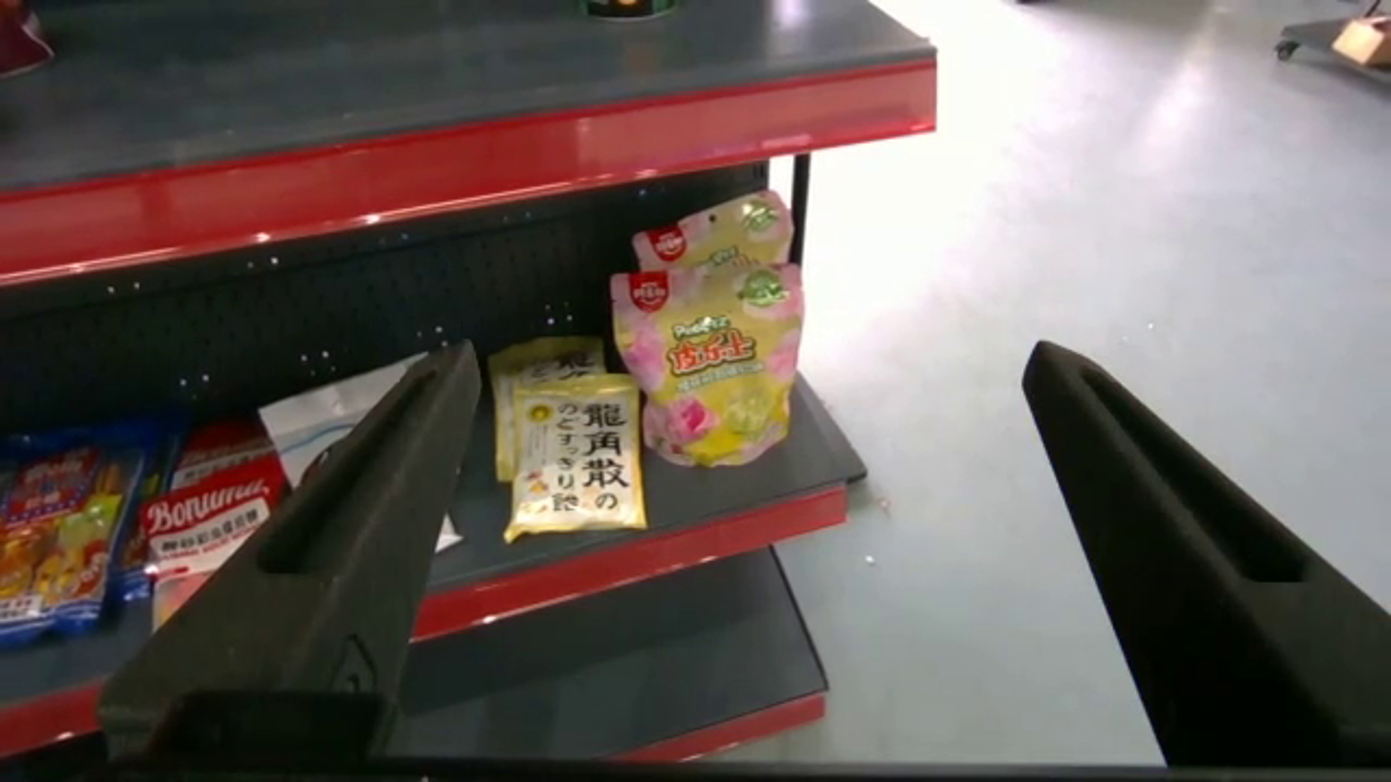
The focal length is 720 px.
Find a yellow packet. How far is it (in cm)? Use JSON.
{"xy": [577, 487], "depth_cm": 69.5}
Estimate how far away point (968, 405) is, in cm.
162.7
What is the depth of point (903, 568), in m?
1.341
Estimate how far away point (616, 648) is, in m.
1.043
